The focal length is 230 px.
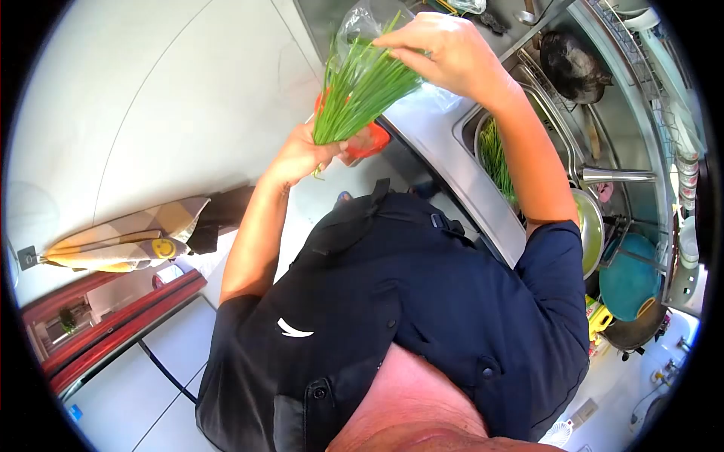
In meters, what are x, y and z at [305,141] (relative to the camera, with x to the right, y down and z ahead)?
(-0.084, -0.107, 0.336)

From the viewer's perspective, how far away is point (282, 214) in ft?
1.23

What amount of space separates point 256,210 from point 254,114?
0.44 meters

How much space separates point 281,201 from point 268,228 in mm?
50

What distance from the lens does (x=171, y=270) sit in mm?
1359

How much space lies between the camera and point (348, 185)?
1.37 metres

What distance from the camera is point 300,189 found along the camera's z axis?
1.49 metres

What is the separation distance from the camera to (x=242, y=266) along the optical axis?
1.097 ft

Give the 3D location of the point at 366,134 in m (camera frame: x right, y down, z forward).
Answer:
(0.020, -0.254, 0.732)

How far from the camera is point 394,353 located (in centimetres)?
16.8

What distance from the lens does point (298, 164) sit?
0.34m

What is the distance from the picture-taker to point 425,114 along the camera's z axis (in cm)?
56.7

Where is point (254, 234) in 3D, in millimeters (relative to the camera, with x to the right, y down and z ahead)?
(-166, 35, 338)

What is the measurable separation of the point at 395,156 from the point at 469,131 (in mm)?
612

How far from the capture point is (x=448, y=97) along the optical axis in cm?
40.3
